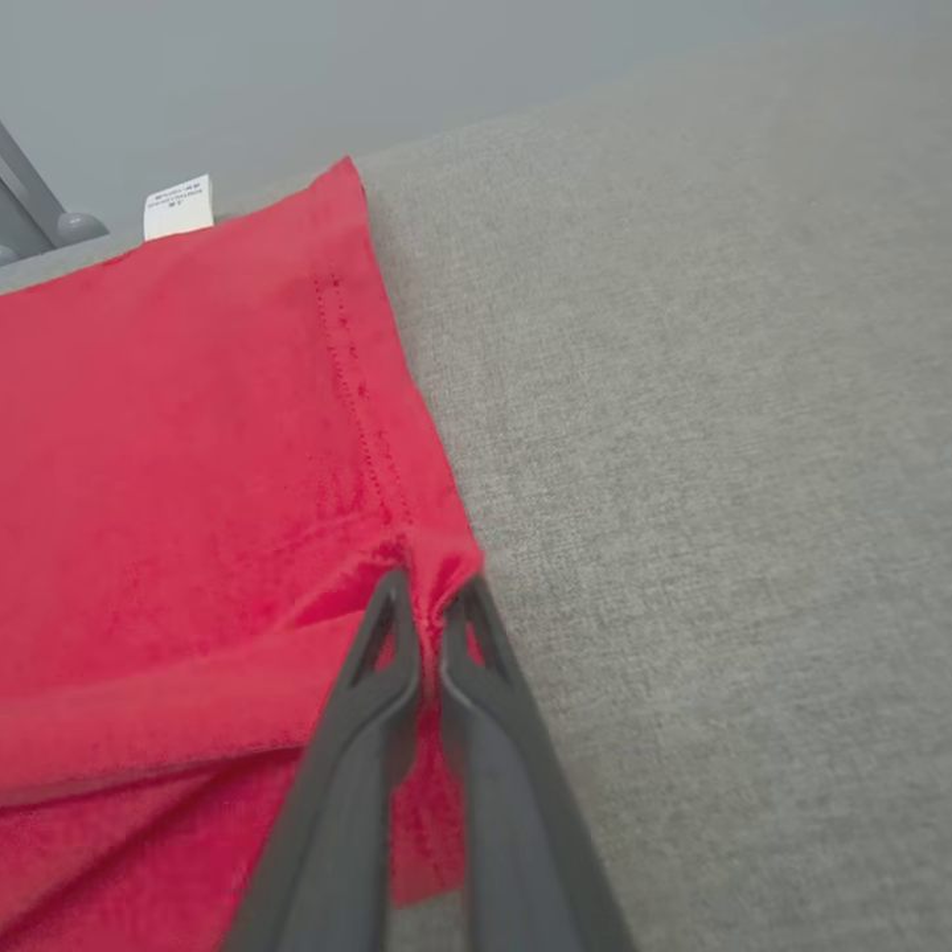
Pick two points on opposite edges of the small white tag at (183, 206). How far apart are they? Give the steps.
Actual size ≈ 2.5 cm
Edges: (144, 215), (211, 200)
Size in the image = sqrt((211 - 144)^2 + (215 - 200)^2) = 69 px
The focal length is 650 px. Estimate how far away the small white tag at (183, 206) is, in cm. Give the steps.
Distance = focal length * actual size / size in the image = 650 * 2.5 / 69 = 23.6 cm
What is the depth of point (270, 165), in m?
0.52
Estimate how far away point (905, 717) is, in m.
0.10
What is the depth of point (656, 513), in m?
0.13
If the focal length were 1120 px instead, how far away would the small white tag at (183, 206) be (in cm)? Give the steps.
Distance = focal length * actual size / size in the image = 1120 * 2.5 / 69 = 40.6 cm
